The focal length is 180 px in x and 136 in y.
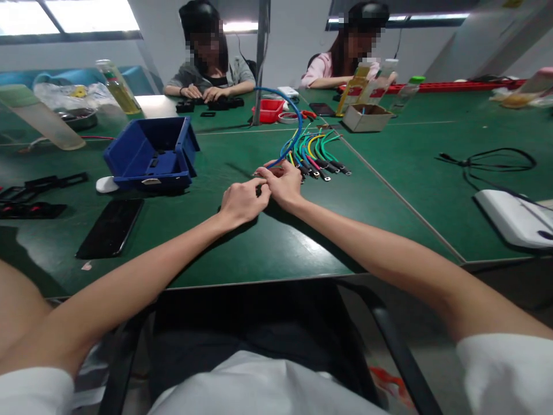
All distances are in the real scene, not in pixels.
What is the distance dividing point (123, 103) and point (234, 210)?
3.024ft

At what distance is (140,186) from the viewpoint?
385mm

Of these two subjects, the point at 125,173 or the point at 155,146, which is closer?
the point at 125,173

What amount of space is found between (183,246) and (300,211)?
199 millimetres

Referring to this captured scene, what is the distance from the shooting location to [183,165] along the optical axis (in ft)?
1.13

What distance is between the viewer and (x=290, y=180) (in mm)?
338

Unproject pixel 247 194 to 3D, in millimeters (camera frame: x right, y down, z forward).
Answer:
(-50, -30, 297)

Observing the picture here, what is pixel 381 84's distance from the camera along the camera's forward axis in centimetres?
62.7

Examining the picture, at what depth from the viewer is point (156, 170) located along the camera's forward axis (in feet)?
1.45

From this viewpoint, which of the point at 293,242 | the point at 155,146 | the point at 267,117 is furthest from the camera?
the point at 267,117

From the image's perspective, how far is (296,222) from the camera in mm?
350

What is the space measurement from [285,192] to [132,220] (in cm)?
30.9

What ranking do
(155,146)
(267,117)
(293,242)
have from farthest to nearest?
(267,117), (155,146), (293,242)

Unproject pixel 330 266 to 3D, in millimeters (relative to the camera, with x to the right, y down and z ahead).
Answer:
(82, 122, 299)

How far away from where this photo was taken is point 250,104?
0.78m

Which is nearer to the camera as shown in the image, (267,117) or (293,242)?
(293,242)

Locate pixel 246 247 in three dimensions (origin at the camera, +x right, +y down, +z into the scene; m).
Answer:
(-0.053, 0.090, 0.307)

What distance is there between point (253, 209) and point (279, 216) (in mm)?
71

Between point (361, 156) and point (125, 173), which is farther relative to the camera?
point (361, 156)

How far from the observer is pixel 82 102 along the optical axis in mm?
624

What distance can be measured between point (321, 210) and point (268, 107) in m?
0.70

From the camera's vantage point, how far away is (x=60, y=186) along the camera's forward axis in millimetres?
379

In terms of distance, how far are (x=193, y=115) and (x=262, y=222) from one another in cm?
75.1
